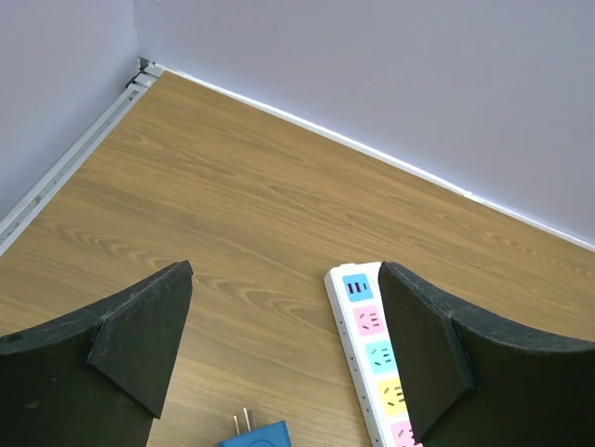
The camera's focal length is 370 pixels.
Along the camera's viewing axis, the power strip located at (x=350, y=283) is 44 cm out.
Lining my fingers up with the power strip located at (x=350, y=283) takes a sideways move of 7 cm right.
